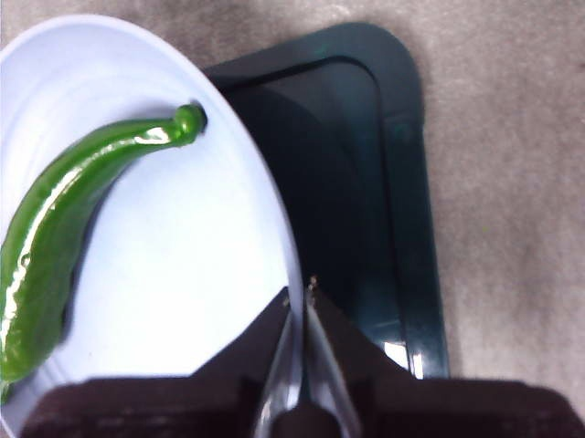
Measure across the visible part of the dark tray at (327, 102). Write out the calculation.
Actual span ≈ 12.0 cm
Edge pixels: (296, 40), (446, 353)
Apparent span = √((446 - 296)² + (353 - 40)²) = 347 px
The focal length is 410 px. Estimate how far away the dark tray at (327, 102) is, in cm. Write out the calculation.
Depth = focal length × actual span / apparent span = 410 × 12.0 / 347 = 14.2 cm
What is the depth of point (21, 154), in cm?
18.6
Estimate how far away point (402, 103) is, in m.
0.135
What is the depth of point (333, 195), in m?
0.151
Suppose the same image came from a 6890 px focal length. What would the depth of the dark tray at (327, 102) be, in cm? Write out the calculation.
Depth = focal length × actual span / apparent span = 6890 × 12.0 / 347 = 238.3 cm
